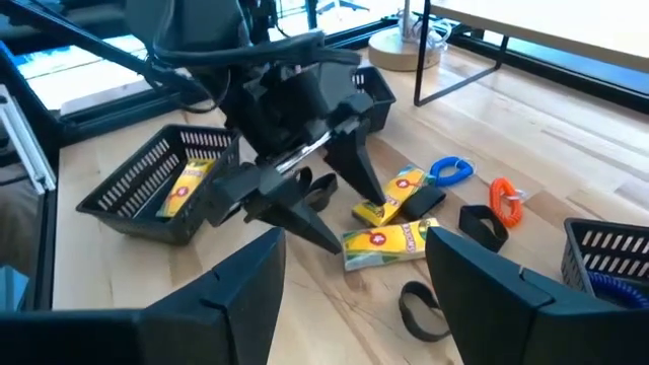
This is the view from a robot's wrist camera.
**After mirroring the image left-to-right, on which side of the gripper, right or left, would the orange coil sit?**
left

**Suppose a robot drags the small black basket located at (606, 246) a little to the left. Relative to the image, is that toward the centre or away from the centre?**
toward the centre

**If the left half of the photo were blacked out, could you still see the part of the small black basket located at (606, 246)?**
yes

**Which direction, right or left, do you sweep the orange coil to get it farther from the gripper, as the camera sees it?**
right

